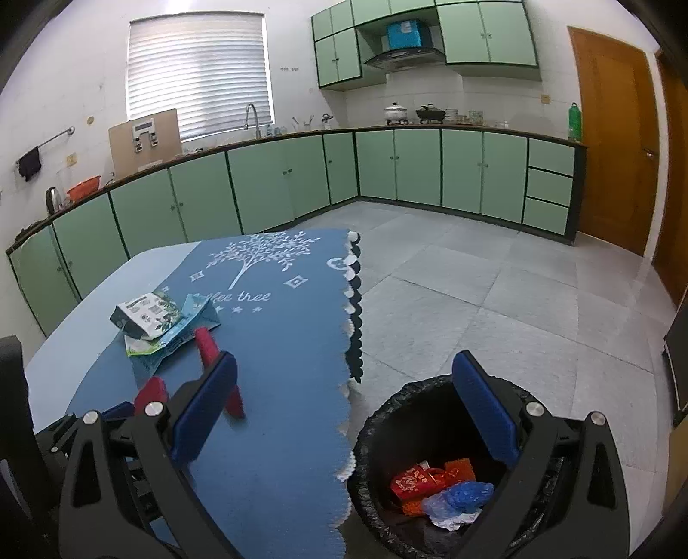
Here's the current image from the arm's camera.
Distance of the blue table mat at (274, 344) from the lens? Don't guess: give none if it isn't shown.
0.25 meters.
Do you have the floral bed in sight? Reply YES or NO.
NO.
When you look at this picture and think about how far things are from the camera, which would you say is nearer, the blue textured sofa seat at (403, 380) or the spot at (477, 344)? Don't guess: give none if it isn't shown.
none
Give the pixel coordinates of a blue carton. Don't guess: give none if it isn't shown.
(188, 327)
